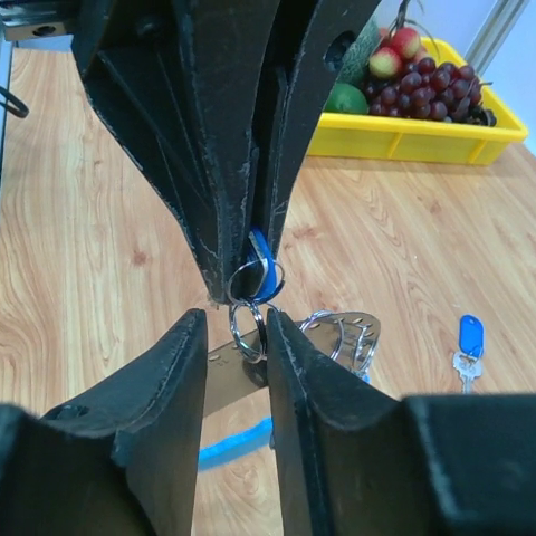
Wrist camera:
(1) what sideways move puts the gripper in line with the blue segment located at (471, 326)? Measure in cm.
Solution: It comes to 22.0 centimeters to the right.
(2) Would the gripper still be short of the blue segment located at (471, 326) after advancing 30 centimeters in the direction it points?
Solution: No.
